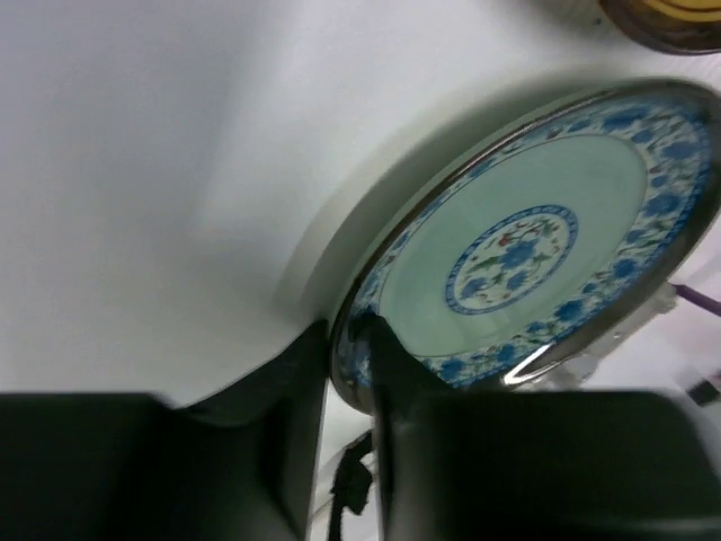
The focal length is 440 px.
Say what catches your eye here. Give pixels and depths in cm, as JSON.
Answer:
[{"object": "teal plate", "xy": [530, 242], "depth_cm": 15.6}]

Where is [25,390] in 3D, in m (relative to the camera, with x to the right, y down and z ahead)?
(-0.085, 0.030, 0.110)

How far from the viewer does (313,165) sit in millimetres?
96

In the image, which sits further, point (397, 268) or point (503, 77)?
point (397, 268)

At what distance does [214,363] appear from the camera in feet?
0.438

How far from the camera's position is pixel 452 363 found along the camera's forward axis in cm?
19.9

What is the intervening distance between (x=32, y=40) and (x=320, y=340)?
3.70 inches

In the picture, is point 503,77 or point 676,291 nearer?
point 503,77

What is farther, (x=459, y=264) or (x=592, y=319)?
(x=592, y=319)

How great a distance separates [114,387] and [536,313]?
168mm

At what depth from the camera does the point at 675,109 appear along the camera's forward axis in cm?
12.8

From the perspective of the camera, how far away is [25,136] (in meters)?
0.070

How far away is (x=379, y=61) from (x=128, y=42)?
43mm

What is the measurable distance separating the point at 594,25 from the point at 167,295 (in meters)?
0.118

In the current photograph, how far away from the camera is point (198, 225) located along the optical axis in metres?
0.095

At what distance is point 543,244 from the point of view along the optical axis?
6.32 inches

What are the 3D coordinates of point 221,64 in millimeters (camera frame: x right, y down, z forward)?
(-24, -35, 74)

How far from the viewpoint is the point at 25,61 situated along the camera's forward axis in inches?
2.50
